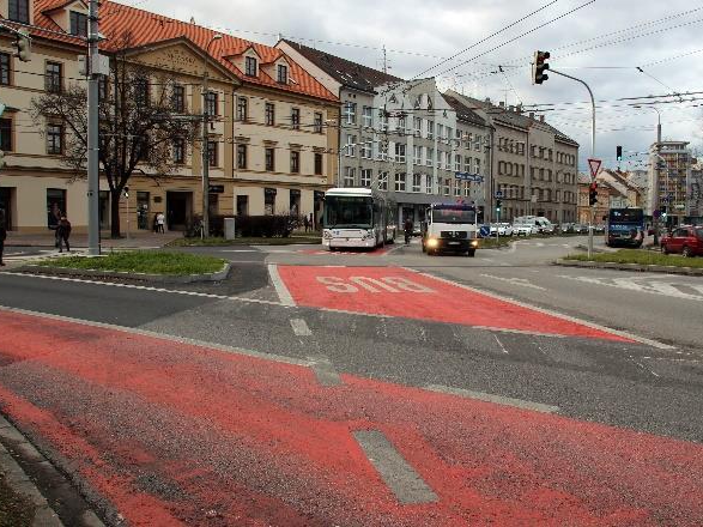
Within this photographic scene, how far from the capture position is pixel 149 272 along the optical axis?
16.7 m

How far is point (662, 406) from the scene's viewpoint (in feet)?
21.5

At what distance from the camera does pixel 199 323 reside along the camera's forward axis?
10713 millimetres

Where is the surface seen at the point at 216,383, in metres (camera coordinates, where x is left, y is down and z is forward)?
(1.35, 1.20, 7.10)

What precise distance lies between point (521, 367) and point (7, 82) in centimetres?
4138

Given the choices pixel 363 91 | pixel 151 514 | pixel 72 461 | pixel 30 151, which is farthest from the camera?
pixel 363 91

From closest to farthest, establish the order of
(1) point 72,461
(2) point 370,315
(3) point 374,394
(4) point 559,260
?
(1) point 72,461 → (3) point 374,394 → (2) point 370,315 → (4) point 559,260

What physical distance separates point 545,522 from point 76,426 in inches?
146

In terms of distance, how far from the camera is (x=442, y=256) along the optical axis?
3264 cm

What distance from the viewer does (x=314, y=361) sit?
8.26 meters

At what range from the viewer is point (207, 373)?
24.8 ft

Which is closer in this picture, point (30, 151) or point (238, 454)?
point (238, 454)

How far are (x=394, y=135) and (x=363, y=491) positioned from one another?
71531mm

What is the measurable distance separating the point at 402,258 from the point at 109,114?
19.9 metres

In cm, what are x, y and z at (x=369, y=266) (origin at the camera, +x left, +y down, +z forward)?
(-60, 10, 2365)

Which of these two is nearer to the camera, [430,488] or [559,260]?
[430,488]

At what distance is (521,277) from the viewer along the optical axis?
21086 mm

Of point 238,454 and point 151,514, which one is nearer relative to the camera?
point 151,514

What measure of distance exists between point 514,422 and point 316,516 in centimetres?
248

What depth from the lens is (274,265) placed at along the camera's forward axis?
900 inches

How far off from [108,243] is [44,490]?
34210mm

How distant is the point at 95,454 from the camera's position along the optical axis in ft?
16.7

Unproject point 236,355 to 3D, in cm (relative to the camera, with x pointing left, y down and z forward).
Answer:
(138, 110, 852)
